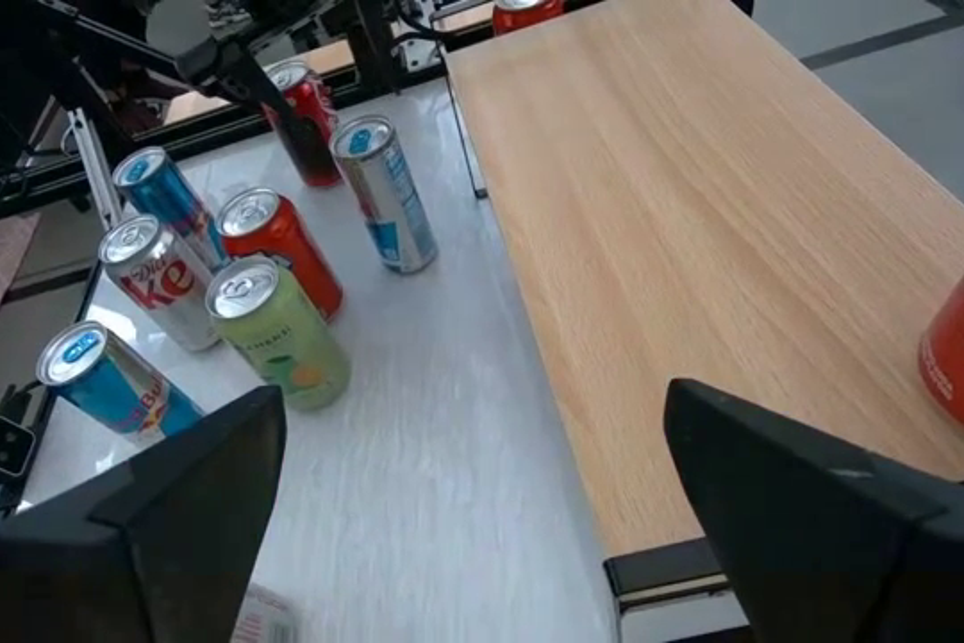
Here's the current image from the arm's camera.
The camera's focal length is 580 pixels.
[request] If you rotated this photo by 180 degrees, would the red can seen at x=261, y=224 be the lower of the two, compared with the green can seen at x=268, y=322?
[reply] yes
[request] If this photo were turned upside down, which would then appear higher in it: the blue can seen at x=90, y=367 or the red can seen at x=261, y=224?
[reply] the blue can
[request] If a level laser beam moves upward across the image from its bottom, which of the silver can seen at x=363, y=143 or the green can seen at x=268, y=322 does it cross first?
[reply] the green can
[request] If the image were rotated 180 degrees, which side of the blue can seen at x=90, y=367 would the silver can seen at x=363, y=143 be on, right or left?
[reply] left
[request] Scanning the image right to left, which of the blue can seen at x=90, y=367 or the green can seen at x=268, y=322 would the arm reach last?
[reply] the blue can
